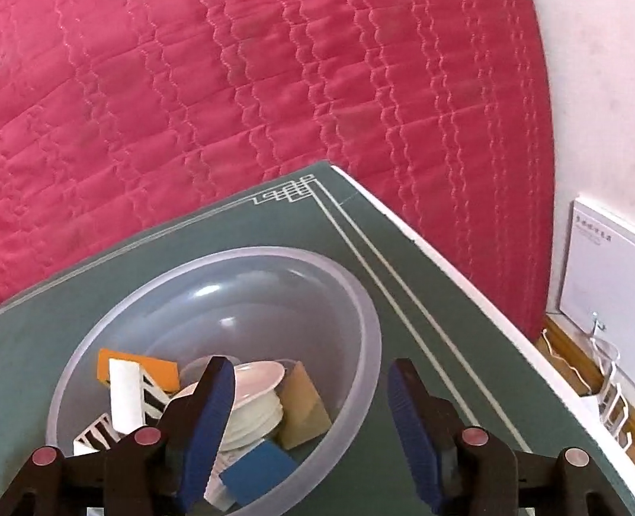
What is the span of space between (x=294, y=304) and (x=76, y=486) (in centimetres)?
20.5

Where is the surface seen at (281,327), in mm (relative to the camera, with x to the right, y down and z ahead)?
(-25, 48, 249)

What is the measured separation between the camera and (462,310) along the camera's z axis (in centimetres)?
22.2

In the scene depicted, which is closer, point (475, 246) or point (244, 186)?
point (244, 186)

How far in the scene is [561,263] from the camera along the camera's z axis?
2.449 ft

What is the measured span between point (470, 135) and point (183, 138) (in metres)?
0.456

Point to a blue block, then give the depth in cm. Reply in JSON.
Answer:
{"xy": [257, 469], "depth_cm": 13.4}

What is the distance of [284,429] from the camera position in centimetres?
16.5

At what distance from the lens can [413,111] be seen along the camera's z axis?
0.520 m

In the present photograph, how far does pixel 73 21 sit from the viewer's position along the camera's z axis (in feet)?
1.100

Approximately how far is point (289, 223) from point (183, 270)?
0.137 m

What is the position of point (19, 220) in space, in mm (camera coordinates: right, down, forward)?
(-466, -63, 430)

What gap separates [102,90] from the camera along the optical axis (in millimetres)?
397

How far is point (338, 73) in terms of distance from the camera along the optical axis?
18.62 inches

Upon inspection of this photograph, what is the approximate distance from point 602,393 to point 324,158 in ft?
2.830

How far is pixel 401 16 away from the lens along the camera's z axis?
44.6 centimetres

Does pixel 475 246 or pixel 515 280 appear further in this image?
pixel 515 280

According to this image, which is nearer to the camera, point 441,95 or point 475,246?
point 441,95

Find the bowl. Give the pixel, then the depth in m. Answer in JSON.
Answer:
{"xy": [369, 336], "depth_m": 0.180}
